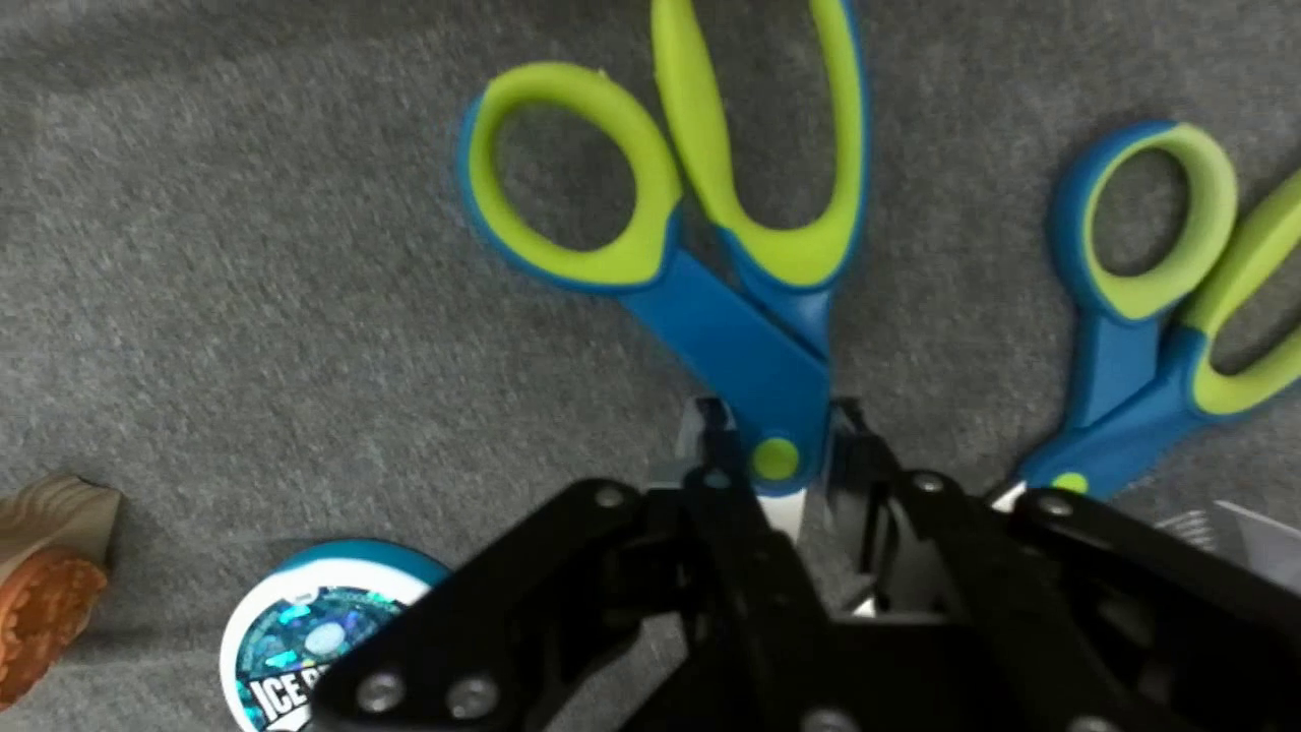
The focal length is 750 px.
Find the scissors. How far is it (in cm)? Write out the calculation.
Location: (1150, 389)
Edge pixels: (1137, 476), (1207, 135)
Size in pixels = sqrt((1207 - 1137)**2 + (476 - 135)**2) = 348 px
Physical size ~ 8.8 cm
Distance from the camera = focal length * physical size / size in pixels = 750 * 8.8 / 348 = 19.0 cm
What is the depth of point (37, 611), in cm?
19.1
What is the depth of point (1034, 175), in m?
0.19
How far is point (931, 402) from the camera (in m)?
0.21
